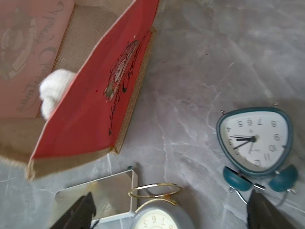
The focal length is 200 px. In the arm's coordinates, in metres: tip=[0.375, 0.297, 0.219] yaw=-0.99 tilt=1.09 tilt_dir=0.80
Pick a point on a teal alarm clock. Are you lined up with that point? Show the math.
Teal alarm clock: at (256, 140)
Going straight down, the gripper lands at: (226, 225)
Offset right in the image ≈ 0.055 m
Offset up in the image ≈ 0.081 m
Image right, in the arm's axes = (cos(yaw), sin(yaw)) = (cos(-0.99), sin(-0.99)) = (0.549, -0.836)
Image up, in the arm's axes = (-sin(yaw), cos(yaw)) = (0.836, 0.549)
Move = offset right * image right + offset up * image up = 0.055 * (0.549, -0.836) + 0.081 * (0.836, 0.549) = (0.098, -0.002) m
Target = tip + move = (0.375, 0.297) + (0.098, -0.002) = (0.473, 0.295) m
Length of the move = sqrt(0.098^2 + (-0.002)^2) = 0.098 m
Lined up (within 0.02 m)? 0.098 >= 0.02, so no
